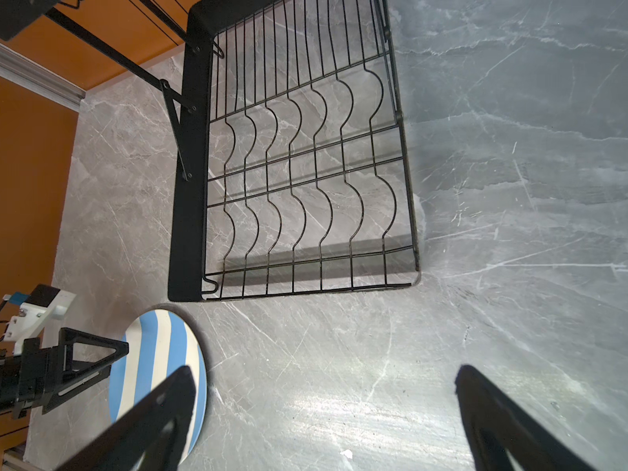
point [427, 342] camera distance (m):
0.266
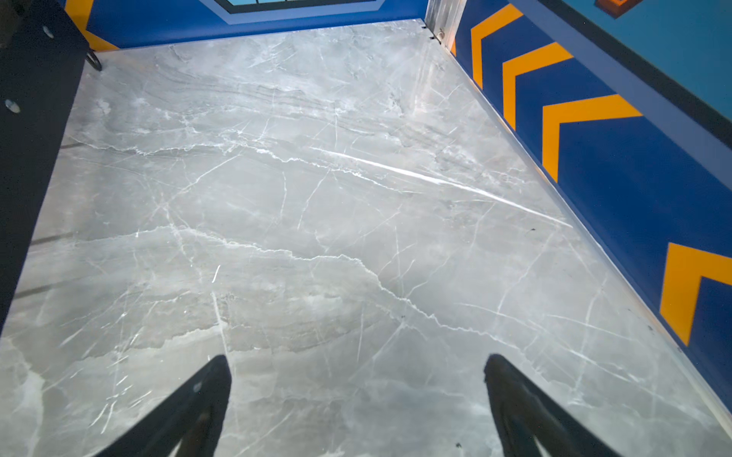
point [97, 386] camera distance (m):
0.146
